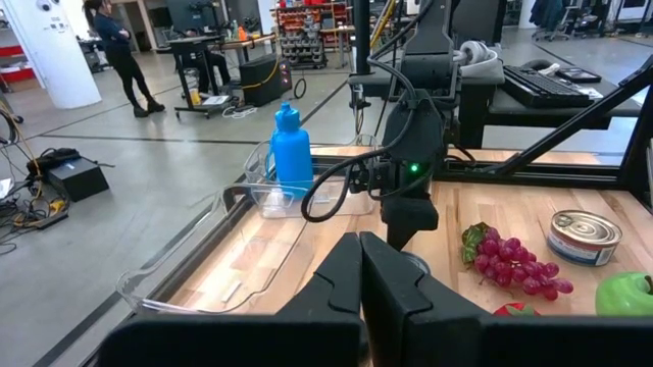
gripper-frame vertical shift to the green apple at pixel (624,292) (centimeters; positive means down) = 17.1
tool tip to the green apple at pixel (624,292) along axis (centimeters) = 19.7
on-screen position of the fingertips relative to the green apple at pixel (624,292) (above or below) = above
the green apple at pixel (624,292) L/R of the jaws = right
